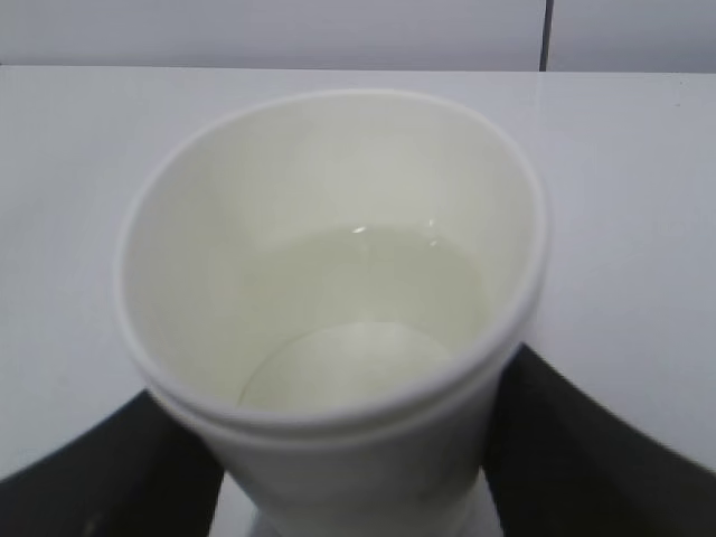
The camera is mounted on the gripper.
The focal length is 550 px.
**What's the camera's distance to point (43, 76)?**
Around 39.1 centimetres

**Looking at this photo, would you say point (676, 339) is nearer to the camera than point (621, 264)? (yes/no)**
Yes

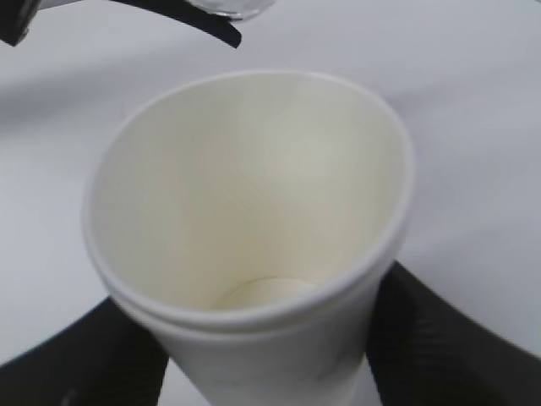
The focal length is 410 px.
**What's the camera's distance to point (467, 77)?**
Around 34.6 centimetres

**Looking at this photo, would you say point (392, 358) is nearer to the camera than point (441, 133)? (yes/no)**
Yes

